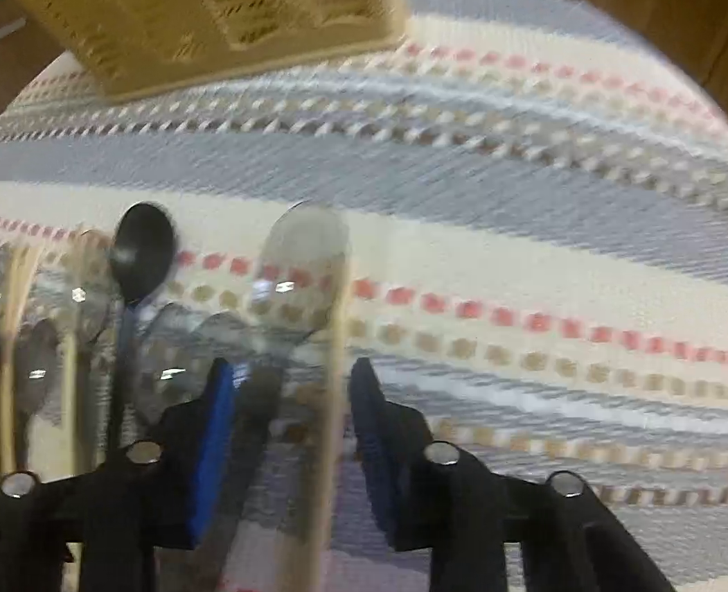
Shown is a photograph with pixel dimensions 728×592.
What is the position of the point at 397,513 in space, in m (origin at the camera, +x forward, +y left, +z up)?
(0.072, -0.008, -0.040)

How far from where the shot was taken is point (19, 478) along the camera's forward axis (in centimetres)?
5.8

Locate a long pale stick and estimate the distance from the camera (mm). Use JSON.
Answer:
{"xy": [330, 444], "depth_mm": 144}

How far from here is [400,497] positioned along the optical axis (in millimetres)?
75

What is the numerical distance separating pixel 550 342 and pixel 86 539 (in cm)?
14.8

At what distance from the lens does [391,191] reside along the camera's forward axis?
0.552 feet

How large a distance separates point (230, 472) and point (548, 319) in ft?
0.43

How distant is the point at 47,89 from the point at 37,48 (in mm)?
179

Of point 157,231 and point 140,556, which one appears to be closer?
point 140,556

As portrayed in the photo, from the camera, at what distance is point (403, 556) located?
0.425 feet

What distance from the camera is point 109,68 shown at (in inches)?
7.29

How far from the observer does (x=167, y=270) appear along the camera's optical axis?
160mm

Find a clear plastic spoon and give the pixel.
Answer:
[303,270]

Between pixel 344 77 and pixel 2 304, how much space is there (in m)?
0.23

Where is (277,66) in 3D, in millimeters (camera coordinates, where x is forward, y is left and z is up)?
(193, 41, 118)

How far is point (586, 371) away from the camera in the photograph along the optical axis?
13.9cm

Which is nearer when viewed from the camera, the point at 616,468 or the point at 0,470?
the point at 616,468

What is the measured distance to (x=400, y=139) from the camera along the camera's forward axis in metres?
0.17

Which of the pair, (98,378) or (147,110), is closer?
(98,378)
